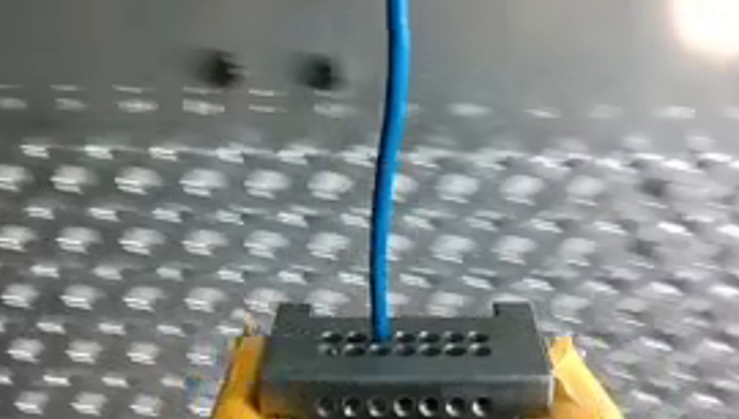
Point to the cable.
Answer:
(395, 146)

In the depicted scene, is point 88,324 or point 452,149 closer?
point 452,149

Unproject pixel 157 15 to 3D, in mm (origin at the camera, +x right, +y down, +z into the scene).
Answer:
(-61, -56, 244)

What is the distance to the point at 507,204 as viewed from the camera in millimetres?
255

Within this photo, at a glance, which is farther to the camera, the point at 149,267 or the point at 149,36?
the point at 149,267

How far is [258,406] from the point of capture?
11.7 centimetres

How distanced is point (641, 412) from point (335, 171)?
13.2 cm

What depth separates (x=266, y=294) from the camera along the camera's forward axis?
26.8cm

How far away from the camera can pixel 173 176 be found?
0.258m

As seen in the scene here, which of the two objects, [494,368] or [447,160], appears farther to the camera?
[447,160]

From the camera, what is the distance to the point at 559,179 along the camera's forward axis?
25.2 centimetres

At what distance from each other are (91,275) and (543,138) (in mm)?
150

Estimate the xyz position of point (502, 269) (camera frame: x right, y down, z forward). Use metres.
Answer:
(0.042, 0.019, 0.261)

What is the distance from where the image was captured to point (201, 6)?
0.242 m

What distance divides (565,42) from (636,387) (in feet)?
0.384

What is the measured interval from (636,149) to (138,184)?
0.153 meters

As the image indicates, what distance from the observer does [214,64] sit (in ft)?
0.810

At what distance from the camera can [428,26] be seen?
240 mm
